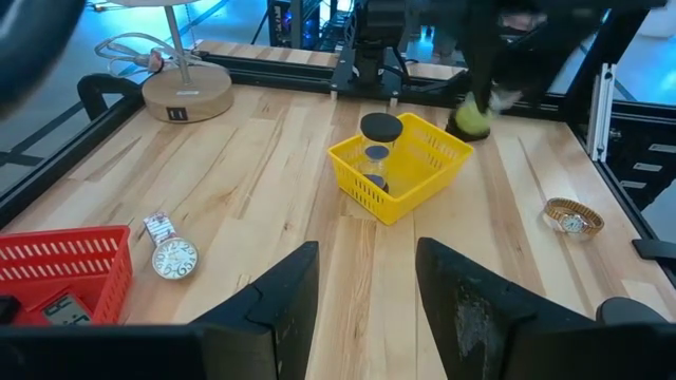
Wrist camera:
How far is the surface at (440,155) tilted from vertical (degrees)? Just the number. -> 12
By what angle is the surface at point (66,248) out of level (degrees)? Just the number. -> 77
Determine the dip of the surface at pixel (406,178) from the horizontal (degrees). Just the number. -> 1
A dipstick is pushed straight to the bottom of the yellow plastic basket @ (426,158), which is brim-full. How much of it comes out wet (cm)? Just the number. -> 6
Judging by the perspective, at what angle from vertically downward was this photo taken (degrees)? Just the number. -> 47
